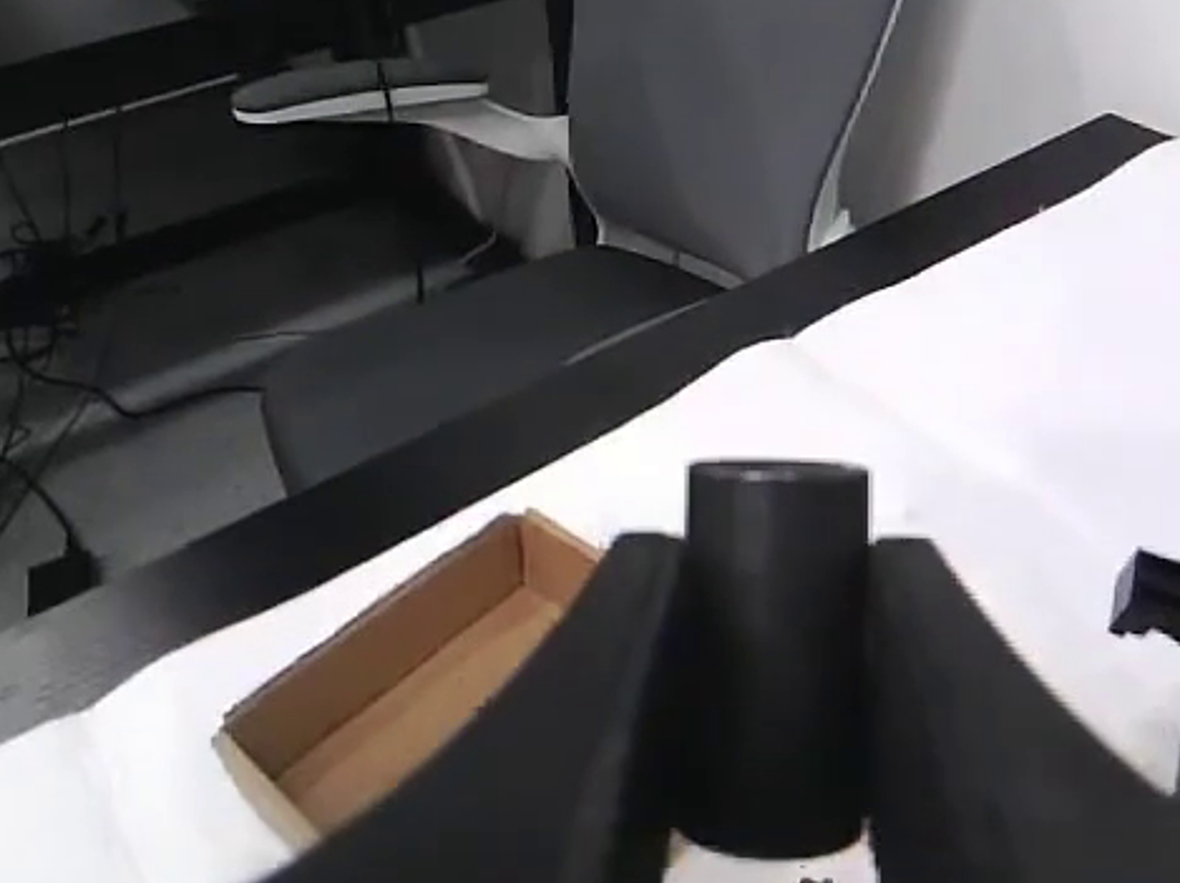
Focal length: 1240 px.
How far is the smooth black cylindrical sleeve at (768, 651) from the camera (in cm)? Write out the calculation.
Physical span: about 3.3 cm
Edges: (766, 859), (771, 461)
Span in the image = sqrt((771 - 766)^2 + (859 - 461)^2) = 398 px
Distance from the camera = focal length * physical span / span in the image = 1240 * 3.3 / 398 = 10.3 cm
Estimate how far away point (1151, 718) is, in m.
0.505
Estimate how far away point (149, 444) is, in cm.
179.5
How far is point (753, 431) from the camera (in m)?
0.664
